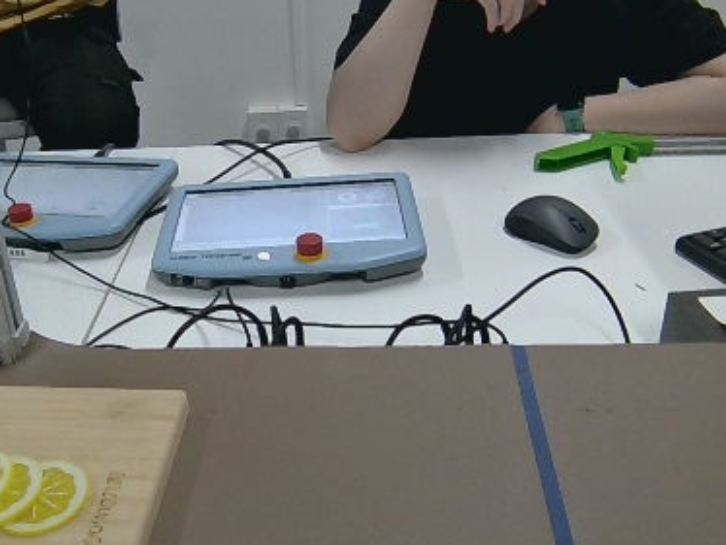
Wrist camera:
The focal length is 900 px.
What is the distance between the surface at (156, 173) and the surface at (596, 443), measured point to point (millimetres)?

748 mm

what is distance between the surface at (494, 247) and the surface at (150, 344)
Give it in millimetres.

401 mm

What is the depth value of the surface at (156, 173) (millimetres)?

1156 mm

